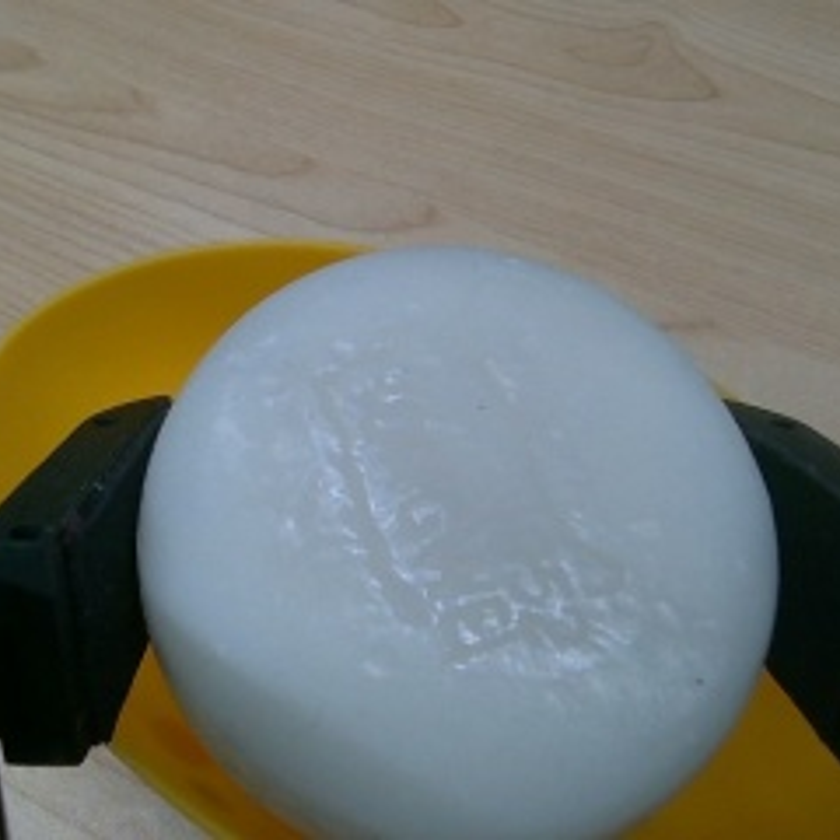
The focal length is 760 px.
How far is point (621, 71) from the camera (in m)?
0.189
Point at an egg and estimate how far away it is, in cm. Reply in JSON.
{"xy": [460, 554], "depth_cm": 6.1}
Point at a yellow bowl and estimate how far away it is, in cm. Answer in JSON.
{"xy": [106, 348], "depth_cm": 11.2}
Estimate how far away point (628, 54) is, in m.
0.190
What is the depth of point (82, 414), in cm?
11.2
